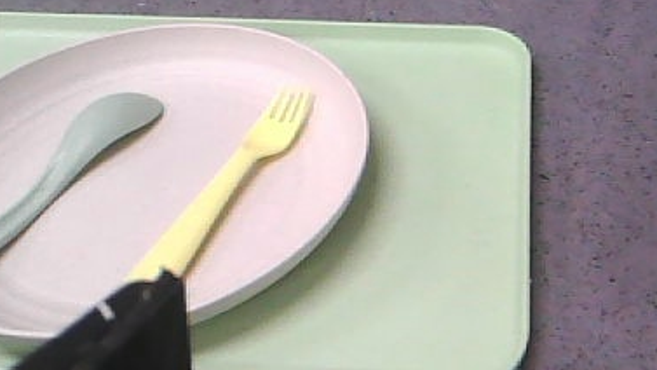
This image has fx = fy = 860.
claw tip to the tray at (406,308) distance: 10.7 inches
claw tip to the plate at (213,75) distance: 16.3 inches
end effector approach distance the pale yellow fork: 13.0 inches
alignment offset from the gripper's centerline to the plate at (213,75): left by 5.6 inches and down by 3.6 inches
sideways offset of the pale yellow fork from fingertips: left by 3.9 inches
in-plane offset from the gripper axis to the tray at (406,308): left by 0.9 inches and down by 5.8 inches
